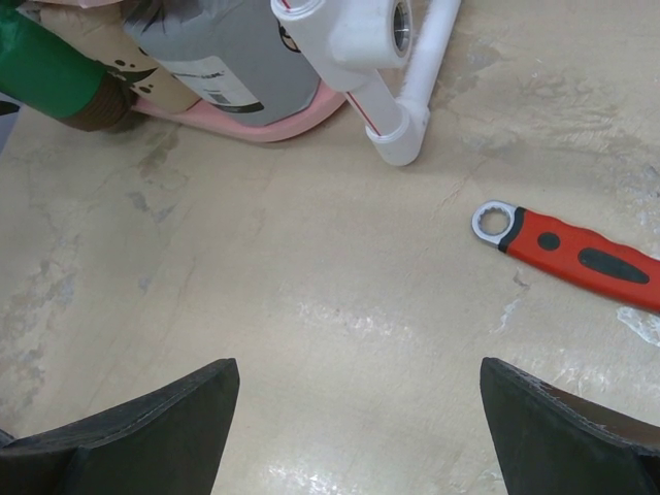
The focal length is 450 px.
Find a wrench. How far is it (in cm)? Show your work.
Location: (601, 265)
Opposite edges: (628, 303), (647, 255)
Size in pixels = √((647 − 628)² + (303 − 255)²) = 52 px
Real size ≈ 3.1 cm
Depth = focal length × real size ÷ size in pixels = 450 × 3.1 ÷ 52 = 26.8 cm
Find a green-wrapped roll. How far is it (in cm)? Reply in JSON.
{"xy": [22, 61], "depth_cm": 38.8}
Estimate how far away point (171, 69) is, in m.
0.333
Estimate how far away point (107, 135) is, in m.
0.518
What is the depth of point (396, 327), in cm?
32.9
